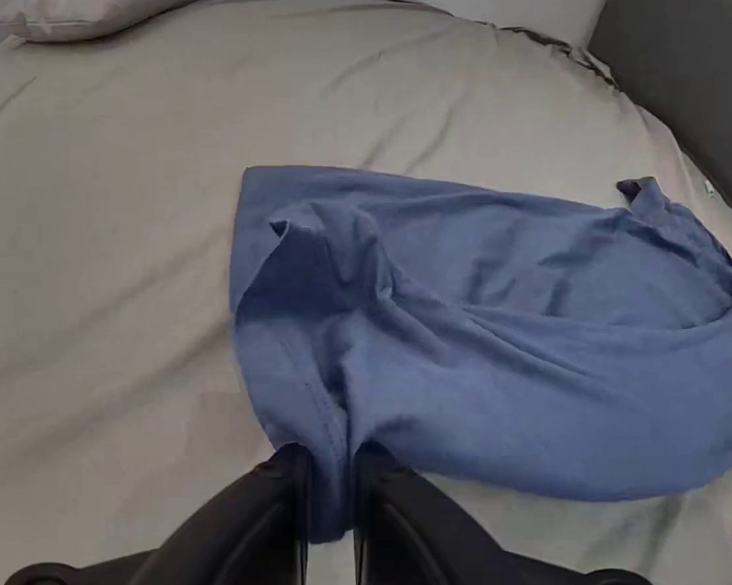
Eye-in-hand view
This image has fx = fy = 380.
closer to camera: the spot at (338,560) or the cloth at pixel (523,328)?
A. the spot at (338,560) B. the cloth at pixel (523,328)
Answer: A
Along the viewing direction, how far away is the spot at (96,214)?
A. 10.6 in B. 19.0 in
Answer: A
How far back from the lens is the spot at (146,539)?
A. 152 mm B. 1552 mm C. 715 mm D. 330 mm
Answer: A
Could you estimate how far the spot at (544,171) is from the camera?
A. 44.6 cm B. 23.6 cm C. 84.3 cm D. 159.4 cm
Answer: A
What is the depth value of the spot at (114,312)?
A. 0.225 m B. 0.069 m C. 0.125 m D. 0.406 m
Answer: A
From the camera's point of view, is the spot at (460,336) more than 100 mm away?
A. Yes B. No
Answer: A
